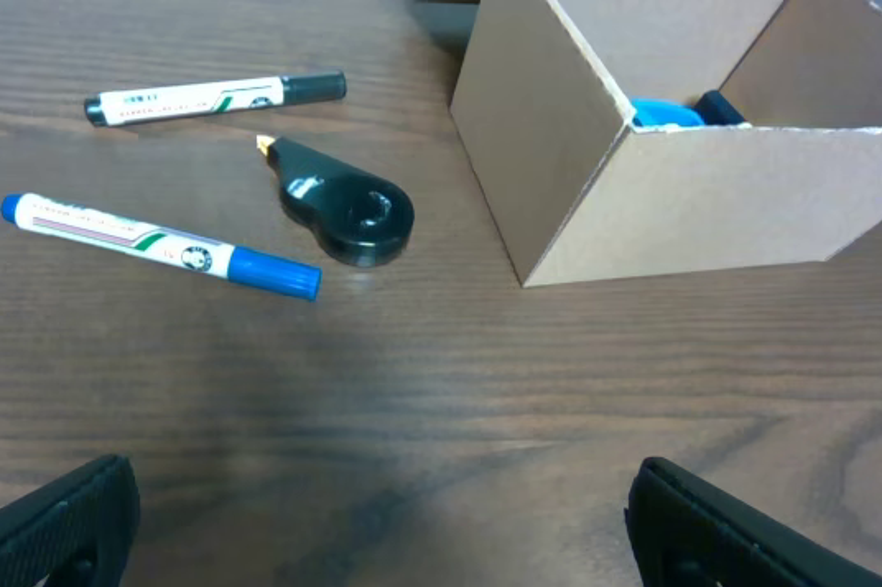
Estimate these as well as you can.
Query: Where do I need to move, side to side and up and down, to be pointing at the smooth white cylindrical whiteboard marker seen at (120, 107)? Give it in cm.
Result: left 13.0 and up 4.0
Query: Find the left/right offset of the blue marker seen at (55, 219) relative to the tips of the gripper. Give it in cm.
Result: left 13.7
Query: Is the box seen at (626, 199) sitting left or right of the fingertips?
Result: right
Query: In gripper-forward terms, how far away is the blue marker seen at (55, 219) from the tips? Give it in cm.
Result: 14.5
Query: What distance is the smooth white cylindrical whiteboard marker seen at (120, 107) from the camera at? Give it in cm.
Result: 26.9
